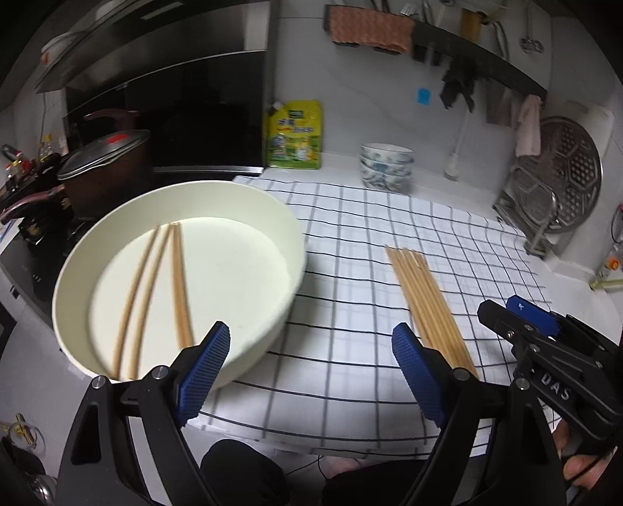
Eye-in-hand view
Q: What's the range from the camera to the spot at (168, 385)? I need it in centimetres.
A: 6.3 centimetres
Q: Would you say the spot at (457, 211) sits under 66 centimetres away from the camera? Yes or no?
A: yes
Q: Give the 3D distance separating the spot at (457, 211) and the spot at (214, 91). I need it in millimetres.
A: 596 millimetres
